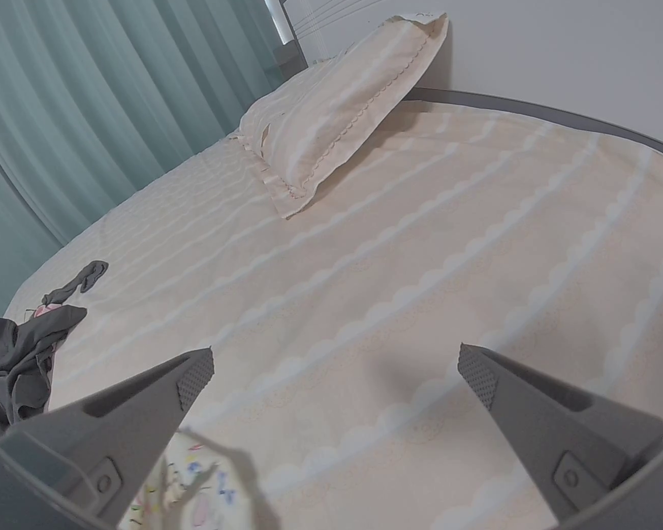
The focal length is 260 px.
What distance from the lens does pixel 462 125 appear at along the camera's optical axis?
36.5 centimetres

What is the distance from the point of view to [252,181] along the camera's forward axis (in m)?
0.493

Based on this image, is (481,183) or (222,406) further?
(481,183)

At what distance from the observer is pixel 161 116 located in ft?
3.550

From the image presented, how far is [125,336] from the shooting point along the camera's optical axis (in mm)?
319

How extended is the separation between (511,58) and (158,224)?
0.785 meters

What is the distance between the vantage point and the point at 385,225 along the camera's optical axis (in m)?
0.292

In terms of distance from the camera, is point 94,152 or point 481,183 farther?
point 94,152

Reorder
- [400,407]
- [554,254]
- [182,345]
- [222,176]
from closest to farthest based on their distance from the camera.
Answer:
[400,407] < [554,254] < [182,345] < [222,176]

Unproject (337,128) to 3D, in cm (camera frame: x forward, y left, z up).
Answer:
(37.9, -0.9, 21.3)

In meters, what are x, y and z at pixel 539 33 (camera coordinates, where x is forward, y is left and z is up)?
(0.208, -0.285, 0.295)

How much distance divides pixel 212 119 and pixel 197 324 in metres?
1.337

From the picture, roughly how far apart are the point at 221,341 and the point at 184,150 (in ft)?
4.551

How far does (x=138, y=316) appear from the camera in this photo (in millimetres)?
338

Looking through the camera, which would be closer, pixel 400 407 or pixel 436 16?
pixel 400 407

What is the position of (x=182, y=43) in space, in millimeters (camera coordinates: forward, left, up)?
(912, 762, 1076)

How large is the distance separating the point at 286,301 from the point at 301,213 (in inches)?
5.83

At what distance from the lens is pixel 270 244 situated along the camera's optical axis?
1.123 ft

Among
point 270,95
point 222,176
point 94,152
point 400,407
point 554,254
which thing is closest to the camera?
point 400,407

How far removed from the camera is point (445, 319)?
0.199 m

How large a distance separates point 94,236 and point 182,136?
722 millimetres

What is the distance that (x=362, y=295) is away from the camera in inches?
9.50

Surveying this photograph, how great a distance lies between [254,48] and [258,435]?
161.8cm
